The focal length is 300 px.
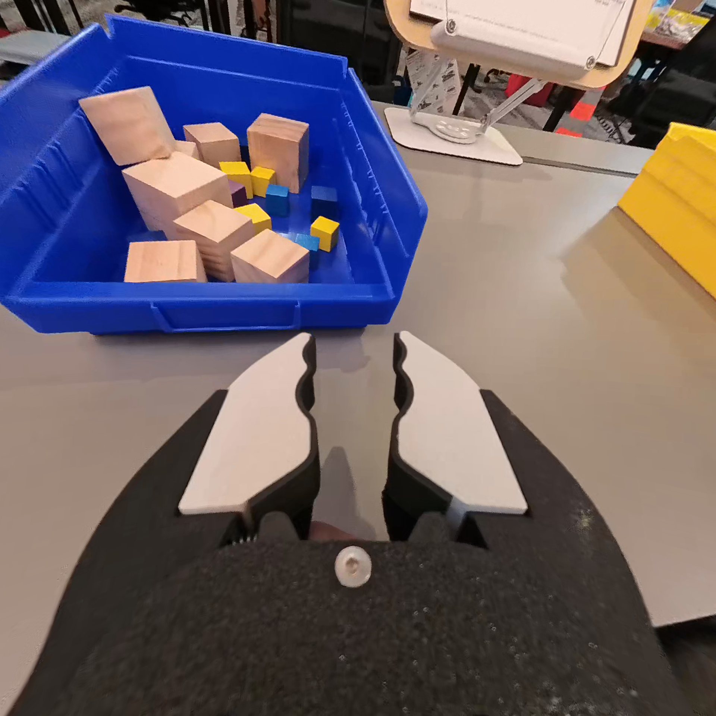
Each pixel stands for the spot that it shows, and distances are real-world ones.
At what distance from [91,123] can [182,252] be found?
0.393 ft

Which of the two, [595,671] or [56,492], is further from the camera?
[56,492]

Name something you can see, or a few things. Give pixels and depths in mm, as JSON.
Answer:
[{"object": "blue box", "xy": [201, 306], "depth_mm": 168}, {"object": "white stand", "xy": [453, 135], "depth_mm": 497}, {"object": "yellow box", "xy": [674, 201], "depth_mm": 390}]

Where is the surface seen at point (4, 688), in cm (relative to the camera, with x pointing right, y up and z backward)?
(-13.0, -12.1, -11.0)

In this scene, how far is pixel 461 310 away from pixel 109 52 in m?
0.368

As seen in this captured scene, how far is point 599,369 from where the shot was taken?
25.5 centimetres

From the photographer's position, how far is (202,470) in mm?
69

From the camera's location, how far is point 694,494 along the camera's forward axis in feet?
0.665

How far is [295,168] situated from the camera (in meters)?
0.309

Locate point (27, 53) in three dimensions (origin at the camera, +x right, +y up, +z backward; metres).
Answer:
(-0.401, 0.369, -0.364)

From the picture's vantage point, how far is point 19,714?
0.039 m

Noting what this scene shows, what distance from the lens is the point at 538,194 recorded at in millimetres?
444

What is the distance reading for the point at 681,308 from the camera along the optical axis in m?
0.331

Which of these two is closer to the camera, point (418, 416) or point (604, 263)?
point (418, 416)

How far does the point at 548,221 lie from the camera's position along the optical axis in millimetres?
398

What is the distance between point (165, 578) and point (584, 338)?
0.335 meters

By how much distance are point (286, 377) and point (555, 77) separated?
0.552 m

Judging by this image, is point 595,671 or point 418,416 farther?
point 418,416
